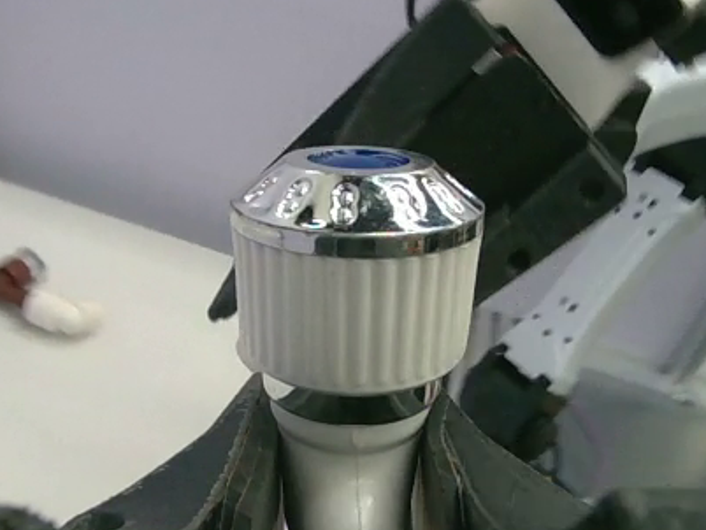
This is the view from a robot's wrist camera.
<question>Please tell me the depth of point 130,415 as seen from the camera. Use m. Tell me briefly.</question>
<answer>Along the camera's viewing axis, point 130,415 is 0.629 m out.</answer>
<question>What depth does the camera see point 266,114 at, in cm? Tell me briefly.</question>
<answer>The distance from the camera to point 266,114 is 86.2 cm.</answer>
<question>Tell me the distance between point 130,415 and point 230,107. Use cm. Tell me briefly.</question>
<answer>Point 130,415 and point 230,107 are 41.3 cm apart.</answer>
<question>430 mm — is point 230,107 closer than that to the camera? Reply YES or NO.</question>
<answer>NO</answer>
